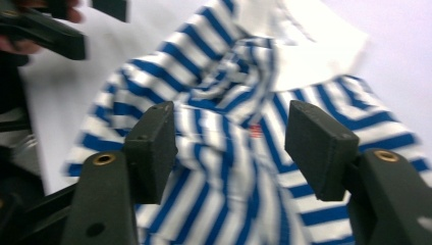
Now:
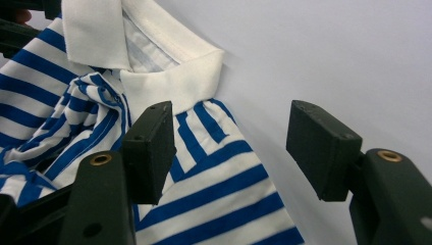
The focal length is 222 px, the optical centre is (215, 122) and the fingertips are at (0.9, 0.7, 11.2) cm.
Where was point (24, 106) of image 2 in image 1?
[193, 56]
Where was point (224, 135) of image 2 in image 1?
[365, 106]
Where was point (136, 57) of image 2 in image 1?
[273, 31]
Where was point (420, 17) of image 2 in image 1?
out of view
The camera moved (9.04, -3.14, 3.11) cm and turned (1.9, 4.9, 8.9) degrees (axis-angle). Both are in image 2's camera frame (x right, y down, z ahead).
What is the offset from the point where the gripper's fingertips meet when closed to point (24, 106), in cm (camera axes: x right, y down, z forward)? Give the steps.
Same point in image 1: (193, 56)
Lens distortion: small
With the camera's turn undone = (193, 56) rotated by (-1.9, -4.9, -8.9) degrees = (164, 69)
Disparity in x = 164 - 24 = 140 px
Pixels from centre = 164 - 215 = -51 px
Depth = (focal length × move right - pixels from centre × move ahead) / disparity = (222 × 9.04 - (-51) × 3.11) / 140 = (2006.88 - (-158.61)) / 140 = 2165.49 / 140 = 15.5 cm
Right of the camera = (x - centre x) × depth / focal length = (24 - 215) × 15.5 / 222 = -13.3 cm
Down from the camera = (y - centre y) × depth / focal length = (106 - 122) × 15.5 / 222 = -1.1 cm
Offset = (right, down, depth) - fingertips = (-13.3, -1.1, 15.5) - (0.9, 0.7, 11.2) = (-14.2, -1.8, 4.3) cm
Between the fingers? no
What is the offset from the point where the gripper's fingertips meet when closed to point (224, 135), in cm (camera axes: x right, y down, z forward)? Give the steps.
Same point in image 1: (365, 106)
Lens distortion: small
With the camera's turn undone = (365, 106) rotated by (-1.9, -4.9, -8.9) degrees = (335, 94)
Disparity in x = 335 - 224 = 111 px
Pixels from centre = 335 - 215 = 120 px
Depth = (focal length × move right - pixels from centre × move ahead) / disparity = (222 × 9.04 - 120 × 3.11) / 111 = (2006.88 - 373.2) / 111 = 1633.68 / 111 = 14.7 cm
Right of the camera = (x - centre x) × depth / focal length = (224 - 215) × 14.7 / 222 = 0.6 cm
Down from the camera = (y - centre y) × depth / focal length = (135 - 122) × 14.7 / 222 = 0.9 cm
Offset = (right, down, depth) - fingertips = (0.6, 0.9, 14.7) - (0.9, 0.7, 11.2) = (-0.3, 0.2, 3.5) cm
Between the fingers? no
